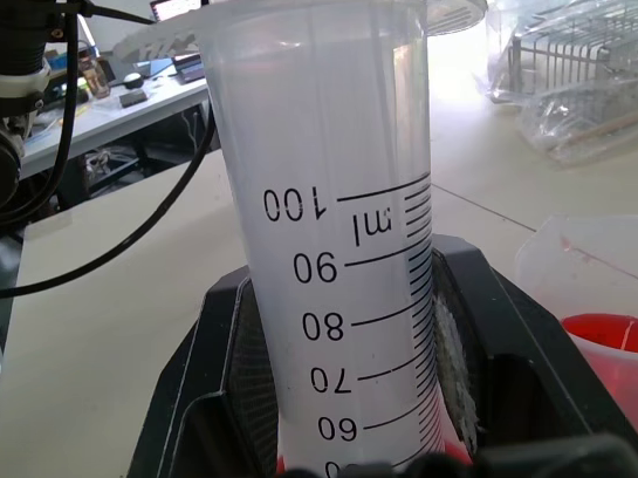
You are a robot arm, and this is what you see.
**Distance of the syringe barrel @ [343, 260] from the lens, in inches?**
2.8 in

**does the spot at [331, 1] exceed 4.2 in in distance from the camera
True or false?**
False

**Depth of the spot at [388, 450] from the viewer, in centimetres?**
8.4 cm

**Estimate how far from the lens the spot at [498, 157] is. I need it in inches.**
18.3 in

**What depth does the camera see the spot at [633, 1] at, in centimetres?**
44.1 cm

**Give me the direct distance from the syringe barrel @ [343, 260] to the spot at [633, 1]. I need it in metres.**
0.517 m

